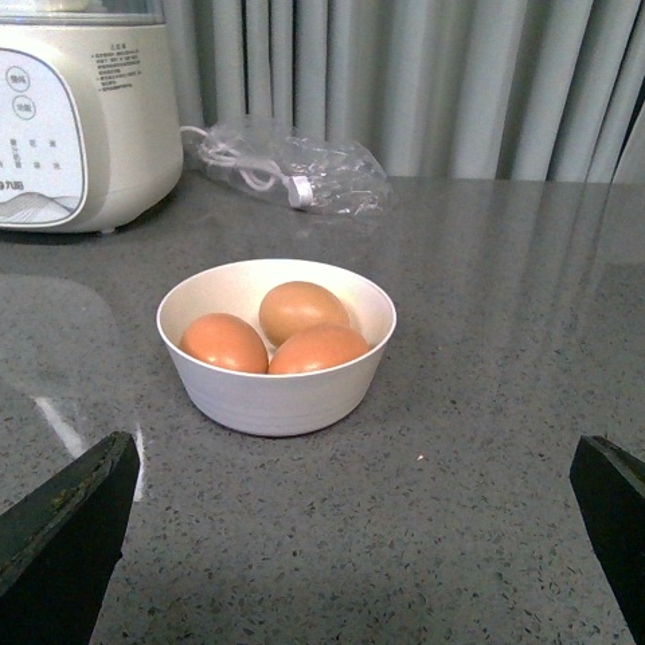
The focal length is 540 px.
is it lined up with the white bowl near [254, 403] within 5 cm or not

no

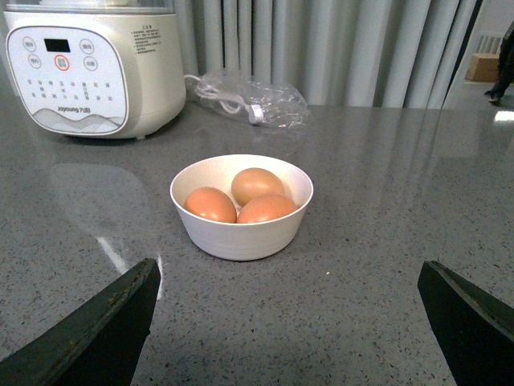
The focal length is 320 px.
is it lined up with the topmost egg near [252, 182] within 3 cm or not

no

